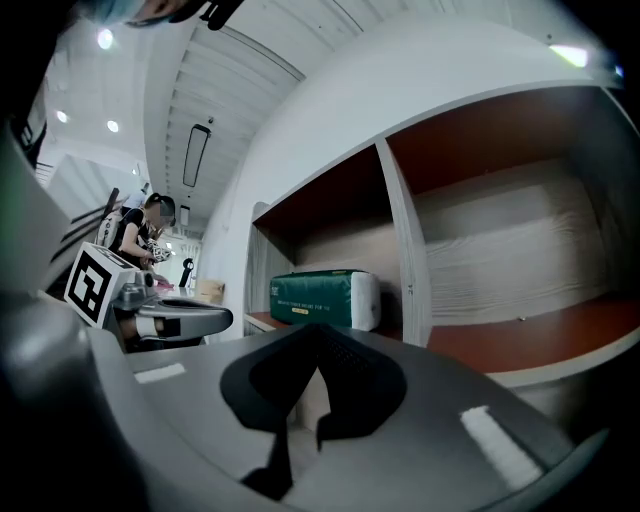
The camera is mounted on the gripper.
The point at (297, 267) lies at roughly 0.395 m from the camera.
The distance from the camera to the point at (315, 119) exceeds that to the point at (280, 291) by 0.275 m.
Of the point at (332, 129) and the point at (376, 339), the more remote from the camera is the point at (332, 129).
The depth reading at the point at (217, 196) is 2.564 m.
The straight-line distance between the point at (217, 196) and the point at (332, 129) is 3.092 m.
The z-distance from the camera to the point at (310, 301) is 0.187 m.
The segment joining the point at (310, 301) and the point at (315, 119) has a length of 0.687 m.
